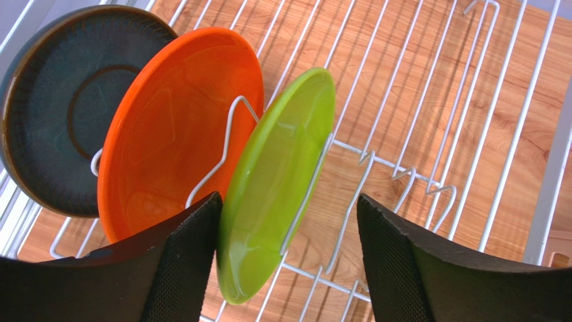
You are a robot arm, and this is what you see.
How much space is there between your fingertips and the orange plate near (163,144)? (Unit: millimeters) A rough figure will do.
Answer:
74 mm
Would lining up on the dish rack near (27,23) mean heading right?
Answer:
no
how much further forward from the fingertips to the dish rack
(Unit: millimeters) A rough figure will do.
Answer:
178 mm
